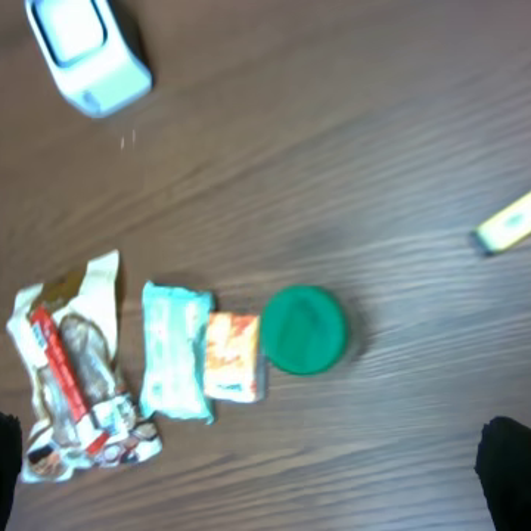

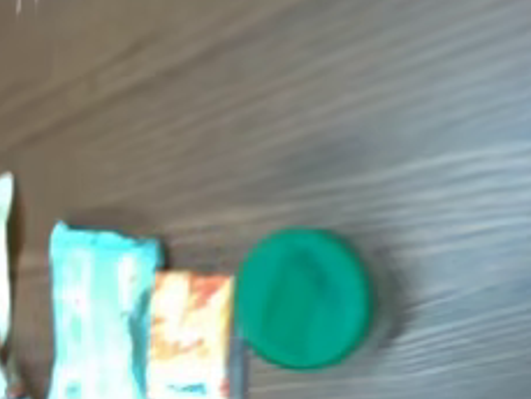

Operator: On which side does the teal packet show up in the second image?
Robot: left
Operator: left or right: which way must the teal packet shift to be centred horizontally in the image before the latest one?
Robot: right
